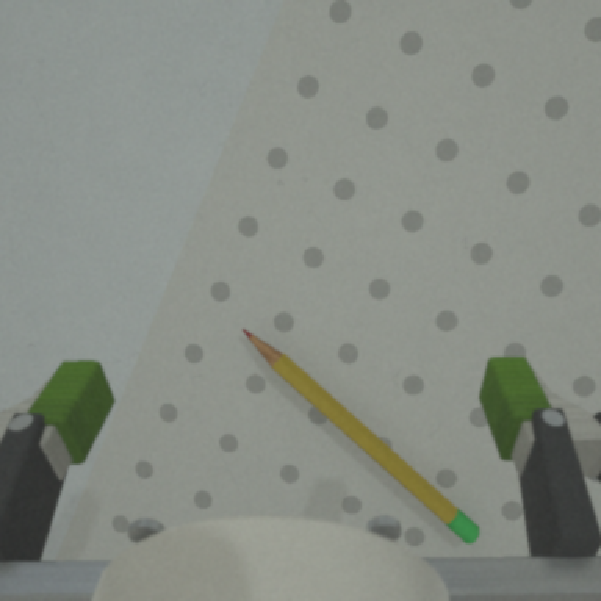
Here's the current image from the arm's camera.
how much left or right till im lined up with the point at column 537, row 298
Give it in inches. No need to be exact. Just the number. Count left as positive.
-4
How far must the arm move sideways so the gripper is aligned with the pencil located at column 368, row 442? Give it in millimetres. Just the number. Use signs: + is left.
-26
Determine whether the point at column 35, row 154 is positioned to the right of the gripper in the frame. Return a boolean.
False
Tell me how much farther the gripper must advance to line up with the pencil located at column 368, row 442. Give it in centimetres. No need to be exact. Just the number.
4
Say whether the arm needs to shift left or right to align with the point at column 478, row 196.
right
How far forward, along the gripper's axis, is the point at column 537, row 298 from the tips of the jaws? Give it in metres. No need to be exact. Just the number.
0.08
